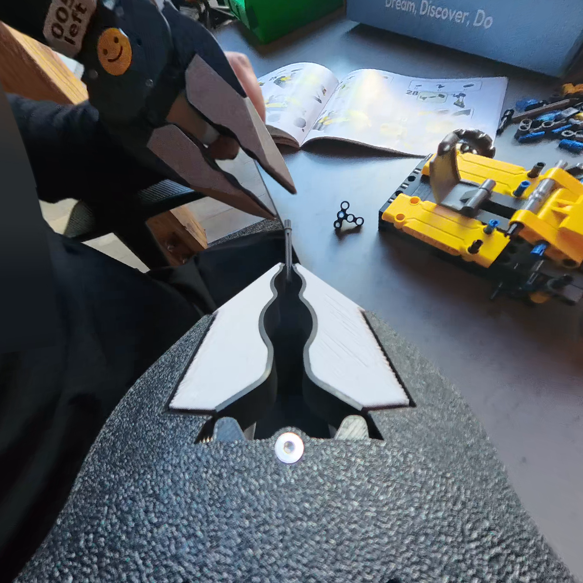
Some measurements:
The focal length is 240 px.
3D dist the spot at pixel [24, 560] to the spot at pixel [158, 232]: 1002 mm
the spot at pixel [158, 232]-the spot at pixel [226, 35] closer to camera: the spot at pixel [226, 35]
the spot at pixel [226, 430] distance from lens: 58 mm
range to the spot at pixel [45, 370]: 159 mm
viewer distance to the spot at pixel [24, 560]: 140 mm
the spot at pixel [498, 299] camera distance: 161 mm
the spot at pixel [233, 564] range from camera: 38 mm
